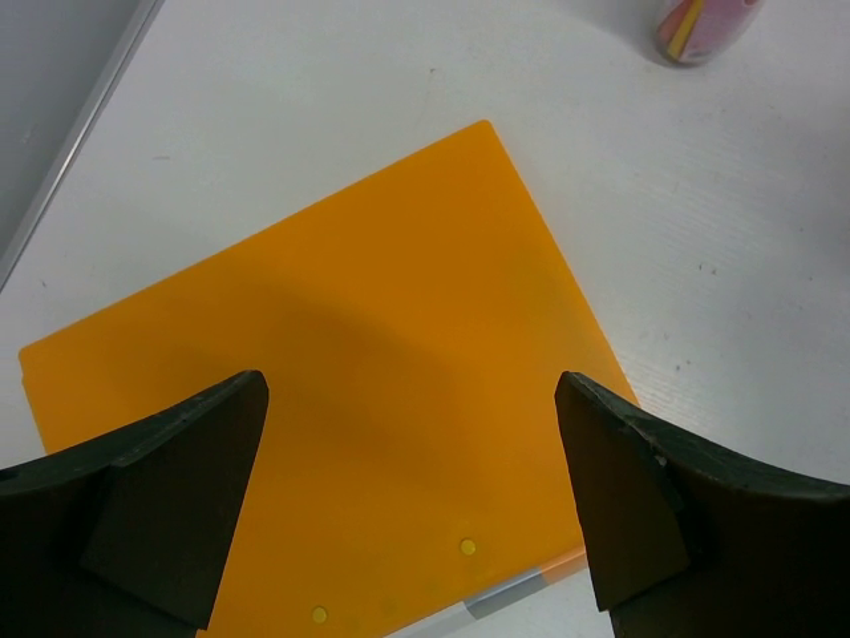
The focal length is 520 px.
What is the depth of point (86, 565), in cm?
7.3
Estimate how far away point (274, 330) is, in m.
0.293
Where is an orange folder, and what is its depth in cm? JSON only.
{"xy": [412, 315], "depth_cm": 28.6}
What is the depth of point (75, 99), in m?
0.330
